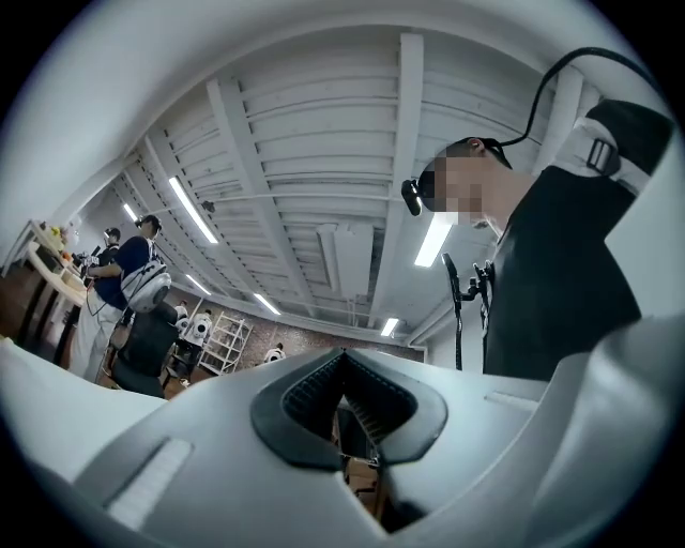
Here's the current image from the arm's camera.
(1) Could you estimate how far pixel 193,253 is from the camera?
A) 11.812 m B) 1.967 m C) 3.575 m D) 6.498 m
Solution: C) 3.575 m
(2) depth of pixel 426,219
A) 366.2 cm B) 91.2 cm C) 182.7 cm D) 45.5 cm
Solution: C) 182.7 cm
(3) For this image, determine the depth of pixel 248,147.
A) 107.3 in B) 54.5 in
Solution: B) 54.5 in
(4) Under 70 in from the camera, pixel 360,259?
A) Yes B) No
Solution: B) No
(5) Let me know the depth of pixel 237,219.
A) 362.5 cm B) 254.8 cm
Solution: B) 254.8 cm
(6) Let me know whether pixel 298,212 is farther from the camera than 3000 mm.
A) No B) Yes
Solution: A) No
